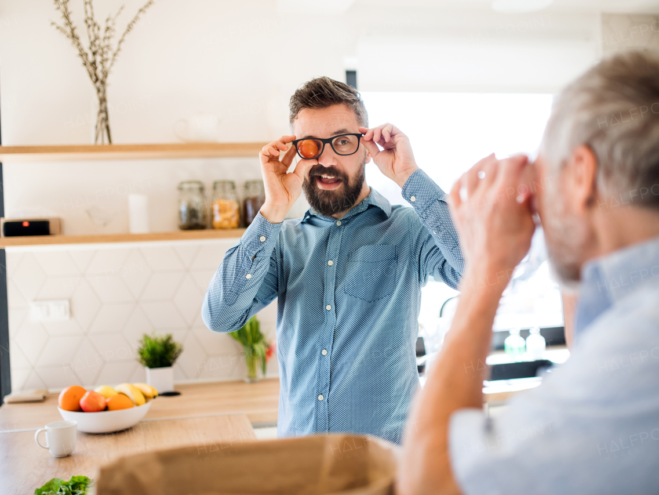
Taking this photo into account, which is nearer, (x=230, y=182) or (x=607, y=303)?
(x=607, y=303)

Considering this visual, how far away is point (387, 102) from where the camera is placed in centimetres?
289

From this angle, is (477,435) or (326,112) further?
(326,112)

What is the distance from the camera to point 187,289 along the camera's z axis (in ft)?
8.68

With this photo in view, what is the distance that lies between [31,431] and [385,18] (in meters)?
2.49

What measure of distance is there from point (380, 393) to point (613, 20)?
2.81 m

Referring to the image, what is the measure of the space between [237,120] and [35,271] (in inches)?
47.4

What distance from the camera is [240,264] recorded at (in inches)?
56.1

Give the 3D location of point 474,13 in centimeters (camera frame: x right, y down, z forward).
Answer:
(79, -128, 293)

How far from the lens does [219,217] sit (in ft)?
8.21

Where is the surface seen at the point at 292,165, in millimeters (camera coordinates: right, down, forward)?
(-174, -389, 2552)

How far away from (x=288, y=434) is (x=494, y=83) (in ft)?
7.57

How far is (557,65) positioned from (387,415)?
247 centimetres

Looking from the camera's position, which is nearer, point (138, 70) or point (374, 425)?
point (374, 425)

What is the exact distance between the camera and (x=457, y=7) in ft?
9.52

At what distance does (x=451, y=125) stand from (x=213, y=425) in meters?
2.02

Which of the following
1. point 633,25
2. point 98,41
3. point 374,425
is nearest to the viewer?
point 374,425

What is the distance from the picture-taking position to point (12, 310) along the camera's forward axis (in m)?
2.50

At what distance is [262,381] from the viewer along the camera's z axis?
2.61m

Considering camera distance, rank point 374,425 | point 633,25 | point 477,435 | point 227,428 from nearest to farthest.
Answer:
point 477,435 < point 374,425 < point 227,428 < point 633,25

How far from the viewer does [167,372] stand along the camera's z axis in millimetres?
2429

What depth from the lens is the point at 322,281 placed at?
1.53 meters

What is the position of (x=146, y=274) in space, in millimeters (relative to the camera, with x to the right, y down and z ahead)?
(-895, 133, 2614)
